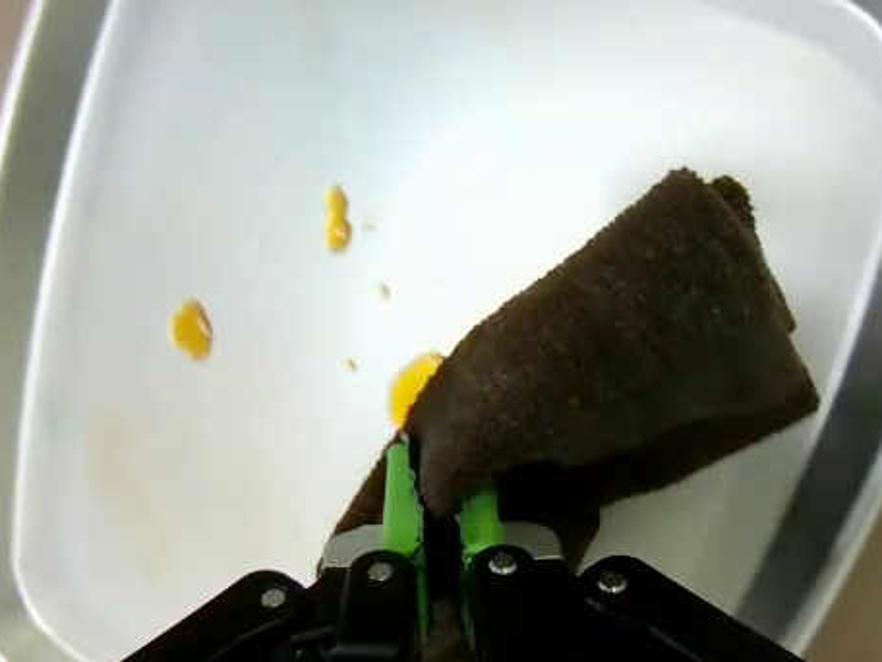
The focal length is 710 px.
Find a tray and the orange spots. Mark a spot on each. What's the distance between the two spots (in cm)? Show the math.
Tray: pixel (35, 184), depth ~ 23.8 cm
Orange spots: pixel (192, 326), depth ~ 23.0 cm
Offset across the image ~ 8.4 cm
Depth offset = 23.8 - 23.0 = 0.8 cm
Total distance = sqrt(offset across the image**2 + depth offset**2) = sqrt(8.4**2 + 0.8**2) = 8.4 cm
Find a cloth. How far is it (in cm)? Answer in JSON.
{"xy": [627, 361], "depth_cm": 11.9}
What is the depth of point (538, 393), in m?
0.120
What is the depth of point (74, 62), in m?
0.233
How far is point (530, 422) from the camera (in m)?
0.120
